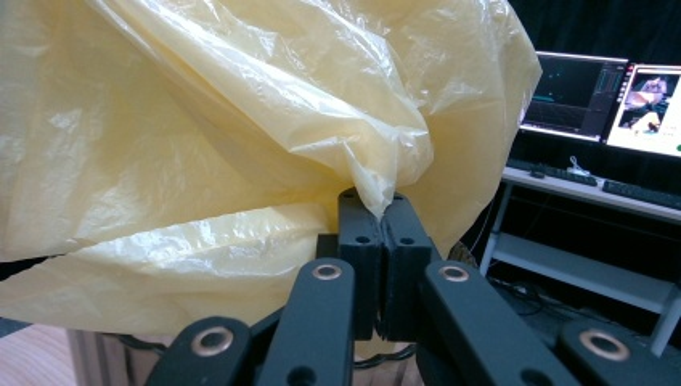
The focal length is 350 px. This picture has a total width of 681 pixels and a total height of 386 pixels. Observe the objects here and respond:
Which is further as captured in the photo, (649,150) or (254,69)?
(649,150)

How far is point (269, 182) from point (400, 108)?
0.054 metres

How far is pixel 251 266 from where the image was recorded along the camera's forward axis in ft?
0.325

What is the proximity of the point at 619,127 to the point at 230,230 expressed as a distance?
71.71 inches

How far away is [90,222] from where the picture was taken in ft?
0.452

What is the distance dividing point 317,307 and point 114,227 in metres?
0.115

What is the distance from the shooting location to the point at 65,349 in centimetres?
39.3

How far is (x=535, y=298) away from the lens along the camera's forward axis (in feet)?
6.265

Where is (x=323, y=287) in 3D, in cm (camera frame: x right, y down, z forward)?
(-0.3, 1.8, 6.7)

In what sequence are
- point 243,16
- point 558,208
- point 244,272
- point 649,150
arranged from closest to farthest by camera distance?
point 244,272 < point 243,16 < point 649,150 < point 558,208

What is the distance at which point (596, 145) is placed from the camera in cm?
149.4

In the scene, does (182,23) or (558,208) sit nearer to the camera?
(182,23)

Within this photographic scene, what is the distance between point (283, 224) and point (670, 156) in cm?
184.7

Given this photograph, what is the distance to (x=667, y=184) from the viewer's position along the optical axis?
57.54 inches

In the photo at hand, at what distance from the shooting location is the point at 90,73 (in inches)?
4.80

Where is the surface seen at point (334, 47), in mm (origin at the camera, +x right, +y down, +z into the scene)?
(-2, -51, 122)

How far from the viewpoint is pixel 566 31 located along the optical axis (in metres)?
1.648

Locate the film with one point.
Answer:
(241, 121)
